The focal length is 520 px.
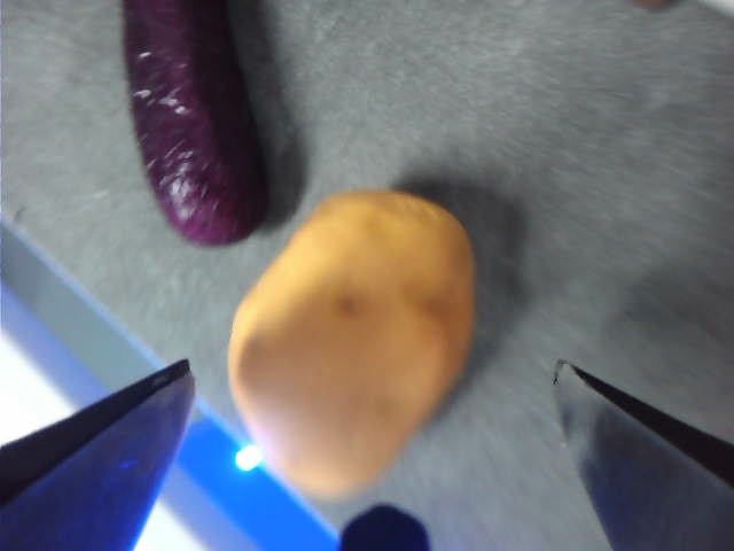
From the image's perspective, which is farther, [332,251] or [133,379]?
[133,379]

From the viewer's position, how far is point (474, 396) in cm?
17.5

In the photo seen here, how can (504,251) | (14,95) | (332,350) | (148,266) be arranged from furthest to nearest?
(14,95) → (148,266) → (504,251) → (332,350)

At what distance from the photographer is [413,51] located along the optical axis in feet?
0.579

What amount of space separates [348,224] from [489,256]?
0.057 metres

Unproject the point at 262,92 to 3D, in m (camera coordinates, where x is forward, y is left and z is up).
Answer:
(0.196, 0.043, 0.069)

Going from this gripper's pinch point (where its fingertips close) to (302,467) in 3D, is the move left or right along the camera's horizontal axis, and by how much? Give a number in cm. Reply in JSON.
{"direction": "left", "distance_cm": 2.0}

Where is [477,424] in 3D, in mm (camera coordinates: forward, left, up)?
(175, -34, -51)

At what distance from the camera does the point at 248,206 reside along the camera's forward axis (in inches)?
6.84

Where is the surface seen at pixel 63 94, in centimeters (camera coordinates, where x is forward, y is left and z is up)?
(22.9, 13.8, 7.9)

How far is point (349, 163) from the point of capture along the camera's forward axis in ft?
0.609

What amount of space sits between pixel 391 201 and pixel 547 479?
0.104 m

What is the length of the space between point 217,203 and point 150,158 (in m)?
0.028

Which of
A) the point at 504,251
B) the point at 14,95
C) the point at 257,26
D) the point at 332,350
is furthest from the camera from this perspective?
the point at 14,95

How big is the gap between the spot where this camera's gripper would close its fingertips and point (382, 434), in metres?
0.016

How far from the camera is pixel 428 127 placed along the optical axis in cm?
17.6

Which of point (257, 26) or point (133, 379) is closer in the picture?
point (257, 26)

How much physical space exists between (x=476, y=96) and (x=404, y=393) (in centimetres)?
10.0

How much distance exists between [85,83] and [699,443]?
253 mm

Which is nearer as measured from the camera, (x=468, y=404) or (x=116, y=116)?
(x=468, y=404)

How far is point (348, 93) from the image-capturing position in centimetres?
18.5

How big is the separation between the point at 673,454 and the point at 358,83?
148 millimetres

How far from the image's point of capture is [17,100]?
0.239m

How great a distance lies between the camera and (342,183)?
0.613 feet

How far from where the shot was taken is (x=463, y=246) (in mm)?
143

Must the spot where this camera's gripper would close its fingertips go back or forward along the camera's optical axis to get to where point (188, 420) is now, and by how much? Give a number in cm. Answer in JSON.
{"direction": "back", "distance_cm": 2.0}

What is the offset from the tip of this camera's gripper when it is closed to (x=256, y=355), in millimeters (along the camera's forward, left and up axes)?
(6, 32, 4)
